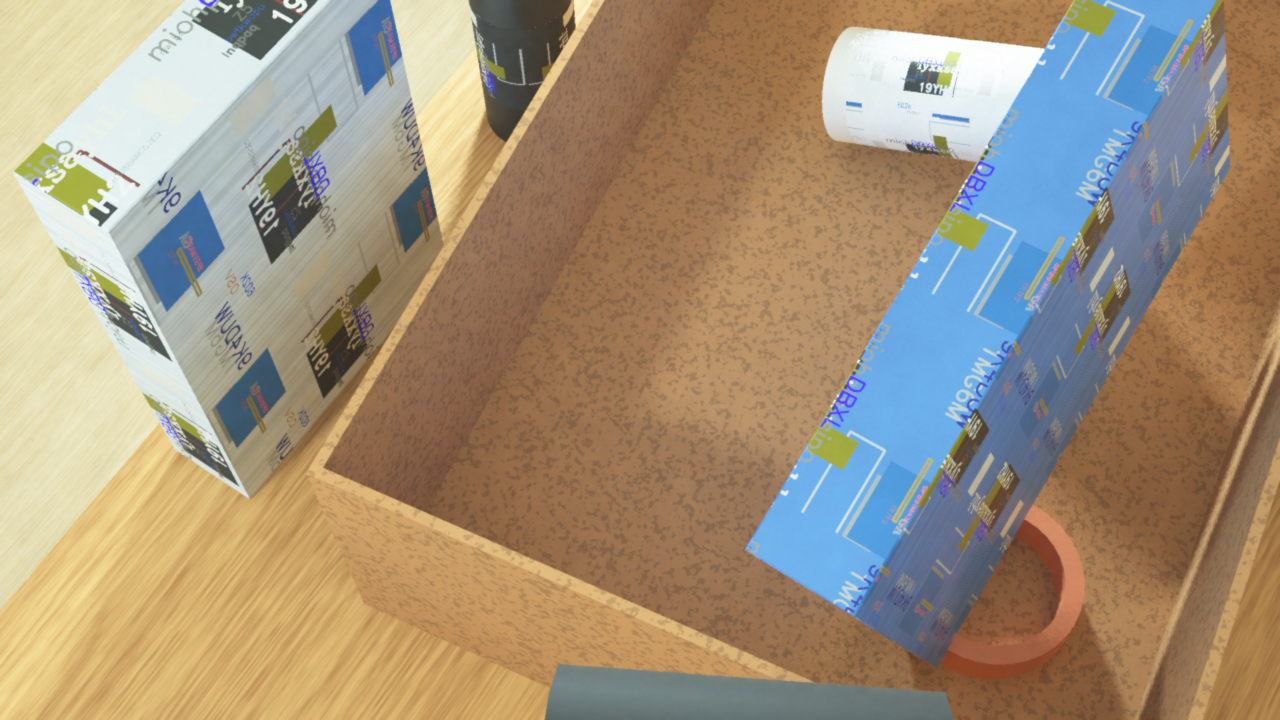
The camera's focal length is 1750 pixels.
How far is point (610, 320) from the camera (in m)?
1.02
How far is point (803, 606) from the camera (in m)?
0.94
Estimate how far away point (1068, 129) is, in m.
0.74
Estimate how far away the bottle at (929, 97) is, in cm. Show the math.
Physical size ≈ 6.7 cm
Opposite edges: (922, 153), (937, 36)
Apparent size = √((937 - 922)² + (153 - 36)²) = 118 px
Depth = focal length · physical size / apparent size = 1750 · 6.7 / 118 = 99.4 cm
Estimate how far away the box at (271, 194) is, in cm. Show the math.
Physical size ≈ 20.0 cm
Opposite edges: (117, 349), (403, 64)
Apparent size = √((403 - 117)² + (349 - 64)²) = 404 px
Depth = focal length · physical size / apparent size = 1750 · 20.0 / 404 = 86.6 cm
